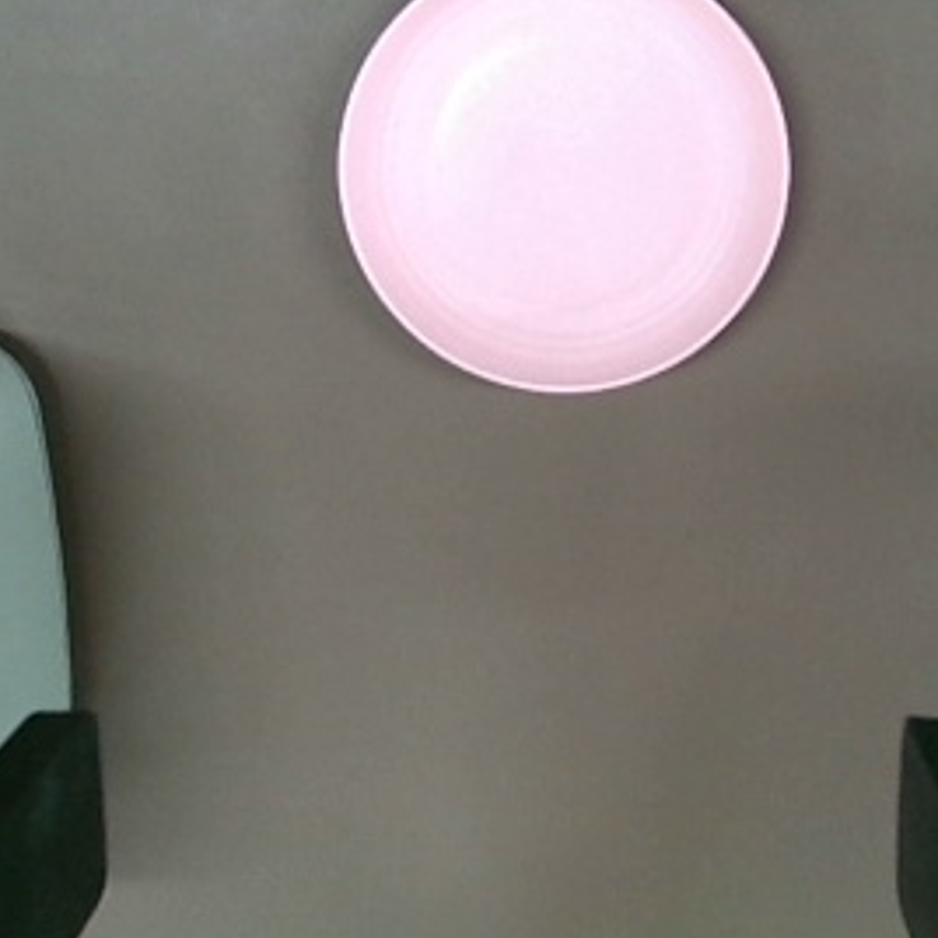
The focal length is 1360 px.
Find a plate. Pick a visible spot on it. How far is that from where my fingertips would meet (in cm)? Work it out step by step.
Where the fingertips would meet: pixel (499, 801), depth ≈ 16.4 cm
Plate: pixel (561, 131), depth ≈ 61.8 cm
Ahead = object depth − fingertip depth = 61.8 − 16.4 = 45.4 cm
Right of the fingertips ≈ 0.0 cm
Down from the fingertips ≈ -13.4 cm
Straight-line distance = √(ahead² + right² + down²) = √(45.4² + 0.0² + (-13.4)²) = 47.3 cm
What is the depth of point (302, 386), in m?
0.649
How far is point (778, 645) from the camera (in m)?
0.662
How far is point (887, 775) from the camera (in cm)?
67.2
